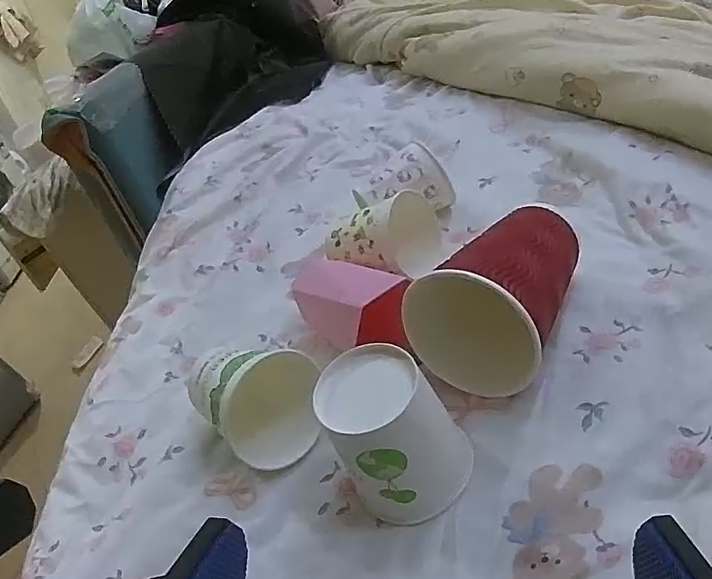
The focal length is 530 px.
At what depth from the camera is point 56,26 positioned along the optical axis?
8.781ft

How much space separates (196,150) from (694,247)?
2.279ft

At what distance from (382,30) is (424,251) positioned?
60.9 centimetres

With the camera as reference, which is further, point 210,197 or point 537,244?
point 210,197

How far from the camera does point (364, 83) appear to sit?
0.848 m

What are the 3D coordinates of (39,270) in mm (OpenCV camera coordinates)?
(-755, -77, 1094)

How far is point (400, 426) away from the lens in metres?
0.226

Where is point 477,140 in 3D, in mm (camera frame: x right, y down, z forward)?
(132, -172, 570)

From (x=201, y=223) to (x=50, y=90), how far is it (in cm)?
68.3

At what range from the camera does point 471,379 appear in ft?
1.007

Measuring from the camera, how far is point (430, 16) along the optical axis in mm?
763

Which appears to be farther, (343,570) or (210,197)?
(210,197)

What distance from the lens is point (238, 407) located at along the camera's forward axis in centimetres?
29.0

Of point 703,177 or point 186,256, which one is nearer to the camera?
point 703,177

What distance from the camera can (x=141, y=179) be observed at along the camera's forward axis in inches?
26.63

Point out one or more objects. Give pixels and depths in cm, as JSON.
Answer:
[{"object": "red cup", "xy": [504, 302], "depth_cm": 26.1}, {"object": "pink cup", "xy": [346, 302], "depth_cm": 32.8}]

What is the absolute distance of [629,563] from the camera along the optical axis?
7.65 inches

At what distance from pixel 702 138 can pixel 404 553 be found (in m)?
0.431
